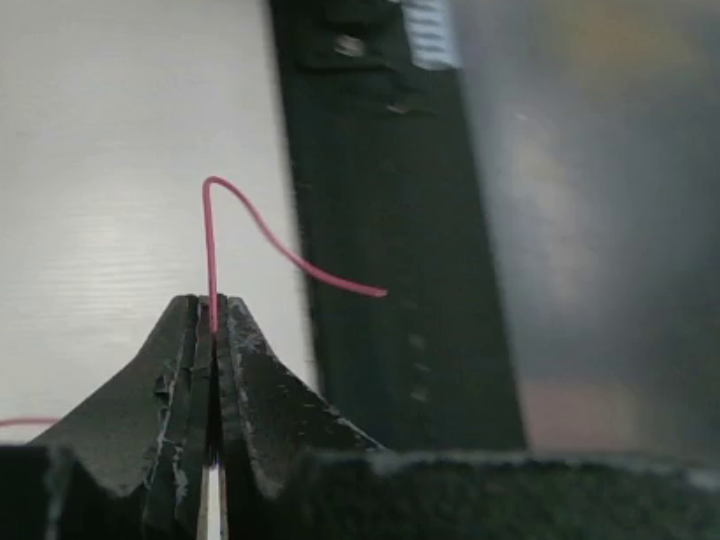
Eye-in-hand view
camera range to the surface at (548, 445) ... 52.9 centimeters.
more distant: the surface at (115, 329) or the surface at (463, 180) ... The surface at (463, 180).
the surface at (194, 148) depth ... 48.7 centimeters.
estimated depth of the surface at (384, 220) ... 52.1 centimeters.
sensor-to-surface at (421, 226) distance ... 52.9 centimeters.
